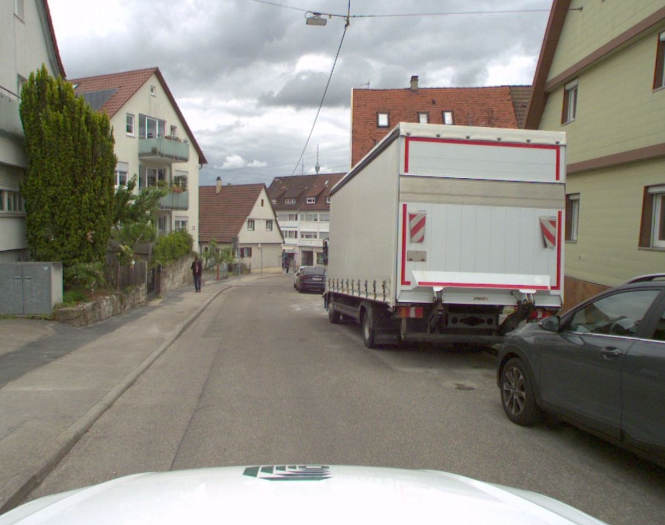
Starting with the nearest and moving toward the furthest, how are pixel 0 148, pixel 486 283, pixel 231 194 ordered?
pixel 486 283
pixel 0 148
pixel 231 194

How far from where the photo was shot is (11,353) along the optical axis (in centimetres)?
762

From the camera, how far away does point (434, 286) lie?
7932 mm

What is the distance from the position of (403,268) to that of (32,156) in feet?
30.9

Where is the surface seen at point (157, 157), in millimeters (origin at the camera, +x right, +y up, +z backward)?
(-9610, 5613, -27614)

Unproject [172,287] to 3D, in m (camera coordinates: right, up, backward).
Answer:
(-7.89, -1.21, -24.84)

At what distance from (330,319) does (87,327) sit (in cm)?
638

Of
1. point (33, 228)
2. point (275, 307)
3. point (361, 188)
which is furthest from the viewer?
point (275, 307)

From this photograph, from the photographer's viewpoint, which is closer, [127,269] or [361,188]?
[361,188]

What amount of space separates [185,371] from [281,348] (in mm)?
2462

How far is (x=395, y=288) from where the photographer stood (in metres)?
7.77

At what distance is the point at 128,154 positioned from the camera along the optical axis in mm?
27147

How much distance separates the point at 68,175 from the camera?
11713mm

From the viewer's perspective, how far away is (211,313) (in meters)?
16.2

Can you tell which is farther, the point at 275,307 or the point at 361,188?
the point at 275,307

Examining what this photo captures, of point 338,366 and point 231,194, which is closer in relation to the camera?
point 338,366

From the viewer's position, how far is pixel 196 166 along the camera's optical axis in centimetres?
3305

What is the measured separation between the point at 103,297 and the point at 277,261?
49469 millimetres

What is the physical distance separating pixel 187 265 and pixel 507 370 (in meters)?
26.0

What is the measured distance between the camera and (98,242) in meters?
12.4

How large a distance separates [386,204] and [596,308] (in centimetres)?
425

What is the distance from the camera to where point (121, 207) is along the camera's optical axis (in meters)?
14.6

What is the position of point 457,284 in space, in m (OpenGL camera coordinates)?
(1.74, -0.32, -7.88)
